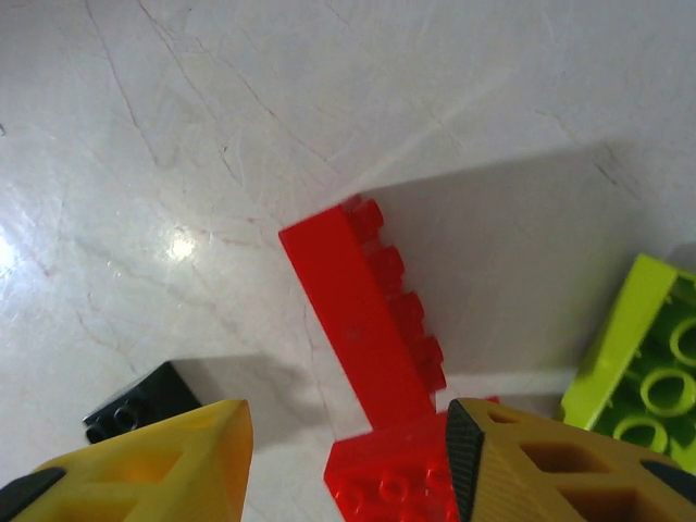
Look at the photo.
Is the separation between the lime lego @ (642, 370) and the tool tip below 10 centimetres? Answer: yes
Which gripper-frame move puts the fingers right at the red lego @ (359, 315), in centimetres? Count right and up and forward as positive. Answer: [0.3, 1.0, 2.8]
